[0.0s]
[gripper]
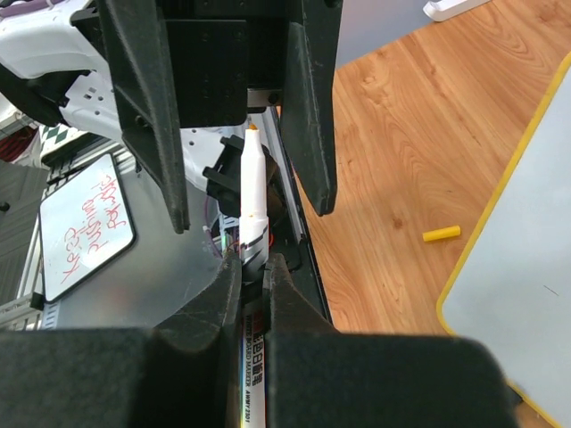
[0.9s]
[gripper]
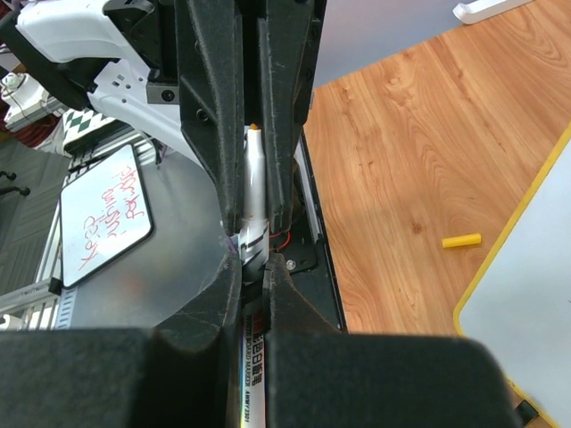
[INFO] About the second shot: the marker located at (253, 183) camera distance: 11.9 cm
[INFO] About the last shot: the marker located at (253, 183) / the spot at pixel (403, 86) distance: 58.0 cm
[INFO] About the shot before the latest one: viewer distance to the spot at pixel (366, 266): 48.2 cm
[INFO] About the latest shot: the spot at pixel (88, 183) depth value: 83.4 cm
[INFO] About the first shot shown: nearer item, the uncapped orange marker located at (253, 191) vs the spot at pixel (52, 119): the uncapped orange marker located at (253, 191)
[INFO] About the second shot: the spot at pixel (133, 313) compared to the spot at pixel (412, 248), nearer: the spot at pixel (412, 248)
